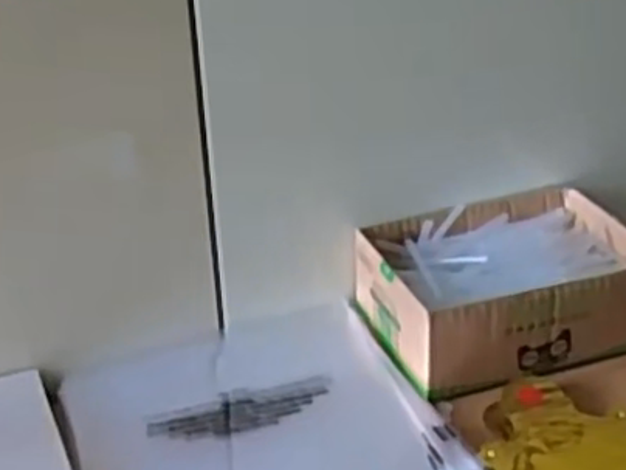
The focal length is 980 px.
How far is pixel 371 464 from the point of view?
589 millimetres

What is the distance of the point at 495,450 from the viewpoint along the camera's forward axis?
0.591 meters

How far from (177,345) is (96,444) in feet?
0.388

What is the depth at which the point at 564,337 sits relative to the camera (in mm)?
656

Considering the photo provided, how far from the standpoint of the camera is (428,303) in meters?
0.623

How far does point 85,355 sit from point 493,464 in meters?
0.293

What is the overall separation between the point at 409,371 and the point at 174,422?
0.155 m

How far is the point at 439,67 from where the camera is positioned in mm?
775

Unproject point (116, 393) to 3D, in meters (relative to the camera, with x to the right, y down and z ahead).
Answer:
(-0.127, 0.104, 0.659)

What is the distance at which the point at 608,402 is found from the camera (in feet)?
2.060

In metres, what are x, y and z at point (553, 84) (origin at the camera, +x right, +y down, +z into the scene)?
(0.195, -0.122, 0.779)

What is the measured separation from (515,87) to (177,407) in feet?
1.196

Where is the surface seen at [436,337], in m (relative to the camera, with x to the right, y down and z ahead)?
(0.079, 0.065, 0.618)

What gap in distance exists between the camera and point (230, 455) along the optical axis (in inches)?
23.75

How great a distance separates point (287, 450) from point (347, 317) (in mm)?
146

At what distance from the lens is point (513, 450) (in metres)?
0.588

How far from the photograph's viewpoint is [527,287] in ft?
2.161
